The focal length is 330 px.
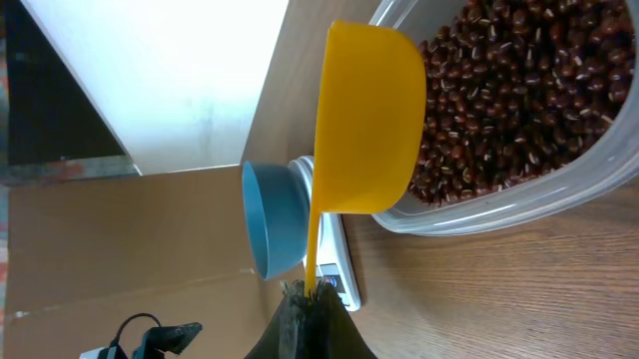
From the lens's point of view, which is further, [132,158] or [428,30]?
[132,158]

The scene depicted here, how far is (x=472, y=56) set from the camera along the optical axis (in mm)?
160

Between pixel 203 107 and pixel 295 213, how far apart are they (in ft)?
1.763

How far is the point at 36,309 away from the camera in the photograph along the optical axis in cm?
99.6

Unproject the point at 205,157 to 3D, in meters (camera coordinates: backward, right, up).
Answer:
(-1.164, -0.400, 0.079)

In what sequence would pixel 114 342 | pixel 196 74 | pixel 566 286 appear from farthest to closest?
pixel 196 74, pixel 114 342, pixel 566 286

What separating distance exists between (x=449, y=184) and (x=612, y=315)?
9.4 centimetres

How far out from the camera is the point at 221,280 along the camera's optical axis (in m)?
1.176

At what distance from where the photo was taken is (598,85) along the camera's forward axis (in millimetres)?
110

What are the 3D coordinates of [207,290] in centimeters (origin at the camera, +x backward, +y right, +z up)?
(-115.3, -39.1, -40.0)

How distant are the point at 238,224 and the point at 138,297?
40.8 centimetres

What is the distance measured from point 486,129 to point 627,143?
7.9 cm

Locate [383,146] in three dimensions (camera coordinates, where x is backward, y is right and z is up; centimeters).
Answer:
(-9.7, 2.0, 1.0)

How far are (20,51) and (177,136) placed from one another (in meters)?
0.637

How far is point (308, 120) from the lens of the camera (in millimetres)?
513

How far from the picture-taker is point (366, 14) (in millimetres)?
322

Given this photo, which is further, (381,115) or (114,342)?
(114,342)

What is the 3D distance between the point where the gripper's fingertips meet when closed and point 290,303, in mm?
20

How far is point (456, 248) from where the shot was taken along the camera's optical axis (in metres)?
0.242

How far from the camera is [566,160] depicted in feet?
0.416

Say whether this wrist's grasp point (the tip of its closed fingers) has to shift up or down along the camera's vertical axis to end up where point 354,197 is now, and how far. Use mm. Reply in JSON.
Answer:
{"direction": "up", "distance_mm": 29}

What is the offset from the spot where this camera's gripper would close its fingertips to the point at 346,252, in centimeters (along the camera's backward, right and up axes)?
(-31.7, 3.9, -5.9)

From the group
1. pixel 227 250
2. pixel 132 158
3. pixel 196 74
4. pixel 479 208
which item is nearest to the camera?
pixel 479 208

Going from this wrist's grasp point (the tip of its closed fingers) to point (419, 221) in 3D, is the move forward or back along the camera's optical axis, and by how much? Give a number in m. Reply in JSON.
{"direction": "forward", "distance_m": 0.065}

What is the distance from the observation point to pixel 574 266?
16.6 centimetres

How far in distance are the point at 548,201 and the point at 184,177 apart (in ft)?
4.204

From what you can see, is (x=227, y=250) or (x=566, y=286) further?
(x=227, y=250)
